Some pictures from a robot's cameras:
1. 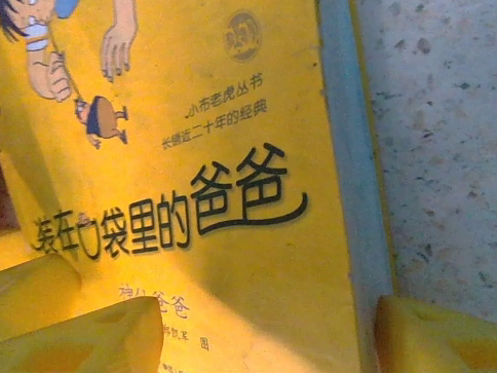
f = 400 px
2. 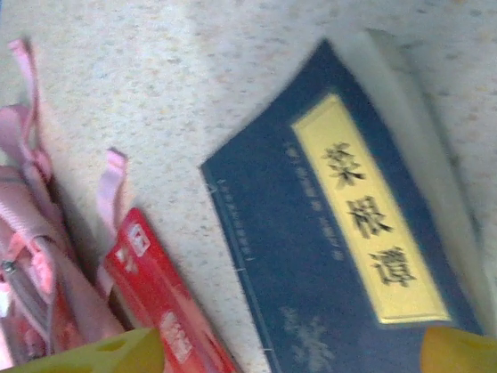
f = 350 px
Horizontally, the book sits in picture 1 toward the left.
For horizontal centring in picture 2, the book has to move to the left.
